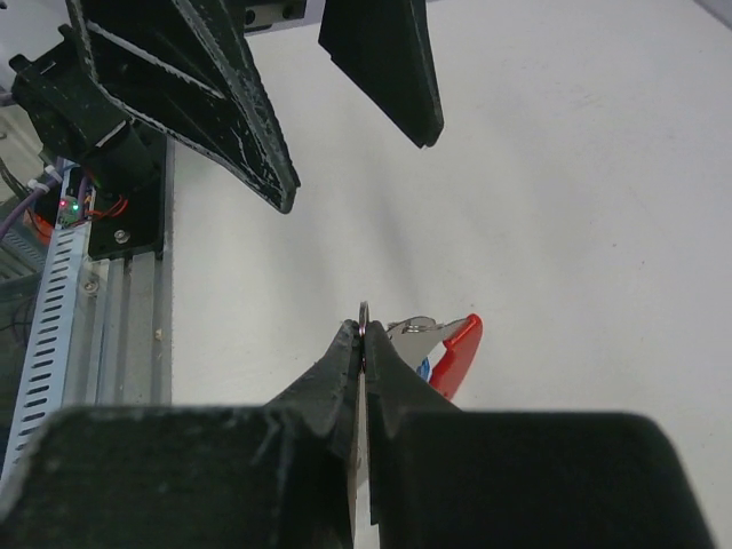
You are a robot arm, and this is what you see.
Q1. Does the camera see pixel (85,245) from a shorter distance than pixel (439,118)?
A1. No

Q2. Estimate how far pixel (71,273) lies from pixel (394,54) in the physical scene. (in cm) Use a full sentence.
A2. Between pixel (394,54) and pixel (71,273), the distance is 39.3 centimetres.

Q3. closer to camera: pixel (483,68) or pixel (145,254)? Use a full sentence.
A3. Of the two, pixel (483,68) and pixel (145,254), the one nearest the camera is pixel (145,254).

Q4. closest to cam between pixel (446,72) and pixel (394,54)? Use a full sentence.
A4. Comparing how far pixel (446,72) and pixel (394,54) are from the camera, the nearer is pixel (394,54).

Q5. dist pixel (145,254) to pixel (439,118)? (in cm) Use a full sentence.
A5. The segment joining pixel (145,254) and pixel (439,118) has a length of 35.4 centimetres.

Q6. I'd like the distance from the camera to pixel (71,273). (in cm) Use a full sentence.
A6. Looking through the camera, pixel (71,273) is about 42.1 centimetres away.

